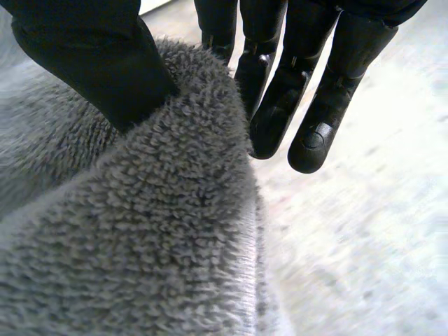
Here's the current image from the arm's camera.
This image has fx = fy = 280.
Relative to the camera, the point at <270, 186> sits at a depth of 590 mm.
From the lens, the point at <328, 179> is about 596 mm away.
The range from the camera to the point at <308, 324> is 463 mm.
Seen from the camera, of the point at <353, 106> and the point at <412, 275> the further one is the point at <353, 106>.
The z-distance from the camera to the point at <436, 154> is 615 mm.
The camera sees the point at <436, 198> at a depth of 564 mm.
Between the point at <353, 106> and the point at <436, 198>, the distance is 275 mm.
The point at <436, 154> and the point at <270, 186> are 388 mm apart.
